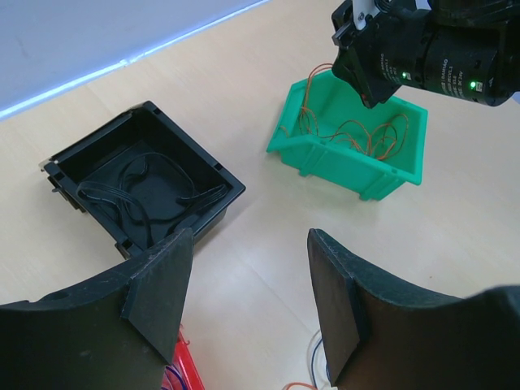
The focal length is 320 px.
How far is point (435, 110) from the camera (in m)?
0.54
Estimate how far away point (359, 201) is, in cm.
42.6
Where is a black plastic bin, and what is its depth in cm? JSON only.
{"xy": [140, 156], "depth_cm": 37.9}
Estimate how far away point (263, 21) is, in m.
0.54
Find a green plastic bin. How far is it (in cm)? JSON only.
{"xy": [335, 103], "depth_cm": 43.7}
